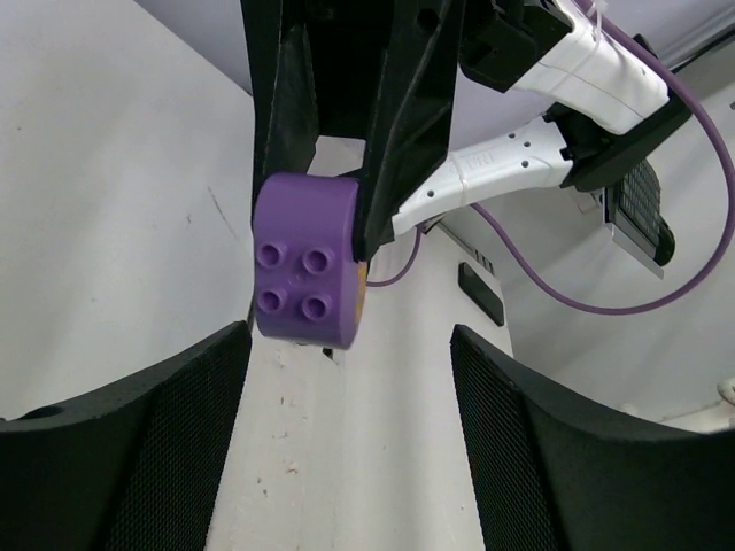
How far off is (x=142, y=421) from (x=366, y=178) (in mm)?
100

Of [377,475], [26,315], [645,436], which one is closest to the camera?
[645,436]

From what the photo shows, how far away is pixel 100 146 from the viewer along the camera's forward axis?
42.9 centimetres

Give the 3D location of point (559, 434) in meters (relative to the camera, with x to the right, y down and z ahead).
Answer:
(0.030, 0.024, 0.069)

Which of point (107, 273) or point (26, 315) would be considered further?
point (107, 273)

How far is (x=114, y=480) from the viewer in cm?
7.2

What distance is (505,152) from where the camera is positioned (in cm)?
45.4

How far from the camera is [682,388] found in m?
1.18

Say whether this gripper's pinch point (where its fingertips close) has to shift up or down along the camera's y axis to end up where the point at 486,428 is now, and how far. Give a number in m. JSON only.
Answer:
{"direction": "down", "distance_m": 0.018}

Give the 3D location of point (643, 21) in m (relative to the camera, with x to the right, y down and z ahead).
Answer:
(0.376, -0.349, 0.602)

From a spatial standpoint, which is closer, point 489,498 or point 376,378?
point 489,498

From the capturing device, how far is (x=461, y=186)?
1.488 feet

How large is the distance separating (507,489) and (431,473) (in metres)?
0.53

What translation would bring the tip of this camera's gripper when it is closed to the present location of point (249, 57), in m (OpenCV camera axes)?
(-0.035, -0.096, 0.009)

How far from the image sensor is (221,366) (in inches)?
4.88

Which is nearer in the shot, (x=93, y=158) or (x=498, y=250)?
(x=93, y=158)

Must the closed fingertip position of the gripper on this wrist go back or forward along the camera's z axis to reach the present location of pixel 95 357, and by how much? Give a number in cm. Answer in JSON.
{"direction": "forward", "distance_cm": 19.5}

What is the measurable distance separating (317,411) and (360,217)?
375 millimetres

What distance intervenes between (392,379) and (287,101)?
0.49 m

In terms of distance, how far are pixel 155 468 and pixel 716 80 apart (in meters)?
0.97

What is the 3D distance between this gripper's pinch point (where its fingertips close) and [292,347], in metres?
0.35

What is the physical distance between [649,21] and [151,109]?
653 mm

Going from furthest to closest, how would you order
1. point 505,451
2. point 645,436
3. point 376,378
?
1. point 376,378
2. point 505,451
3. point 645,436

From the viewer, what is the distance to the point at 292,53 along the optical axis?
0.546 ft

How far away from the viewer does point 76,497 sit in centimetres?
6.3

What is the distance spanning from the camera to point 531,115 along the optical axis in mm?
698

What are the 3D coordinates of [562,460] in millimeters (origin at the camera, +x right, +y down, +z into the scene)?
(30, 27, 67)
